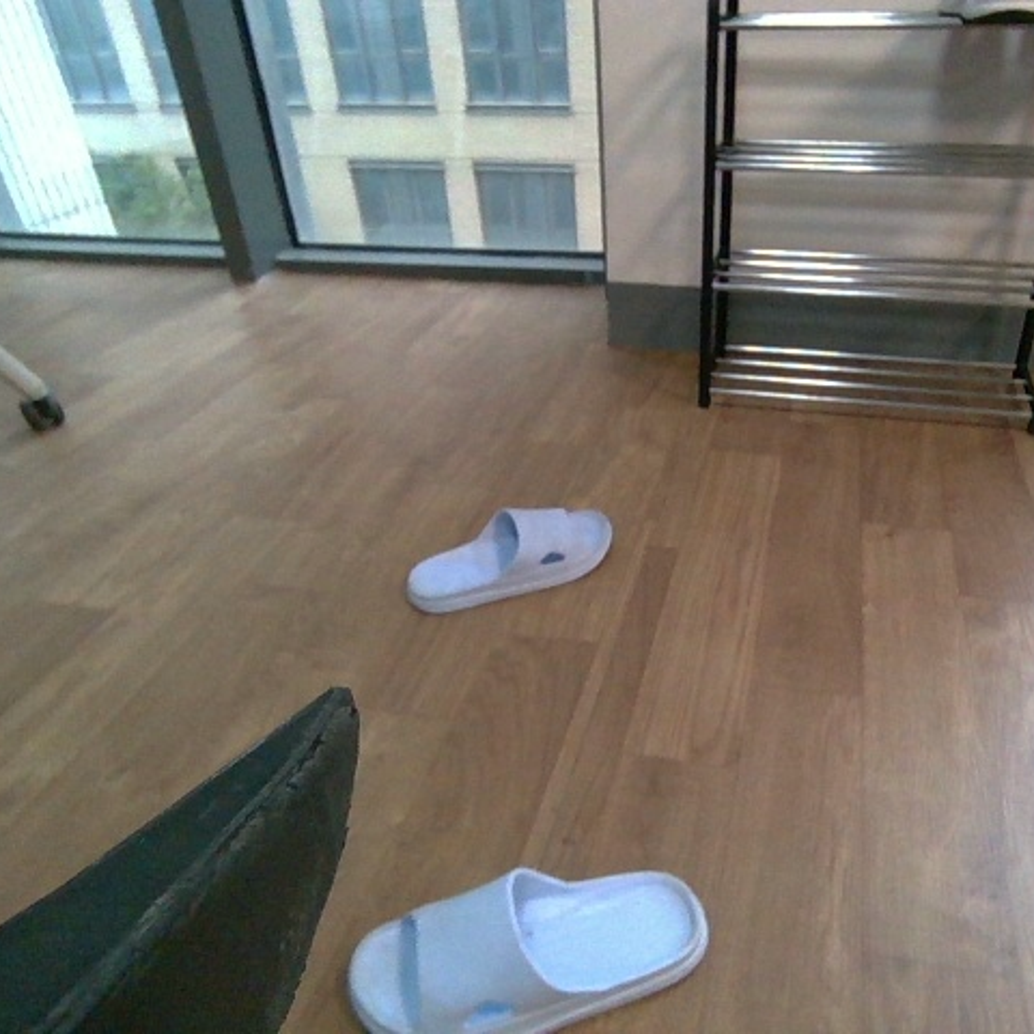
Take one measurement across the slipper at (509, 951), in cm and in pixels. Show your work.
True size ≈ 23.5 cm
Endpoints: (356, 951), (703, 951)
Size in the image = 703 - 356 = 347 px
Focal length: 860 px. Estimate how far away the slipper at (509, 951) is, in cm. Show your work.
Distance from the camera = focal length · true size / size in the image = 860 · 23.5 / 347 = 58.2 cm
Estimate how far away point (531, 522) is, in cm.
92.5
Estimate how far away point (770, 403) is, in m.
1.29
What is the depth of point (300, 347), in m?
1.50
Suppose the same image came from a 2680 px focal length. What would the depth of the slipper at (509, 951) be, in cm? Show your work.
Distance from the camera = focal length · true size / size in the image = 2680 · 23.5 / 347 = 181.5 cm
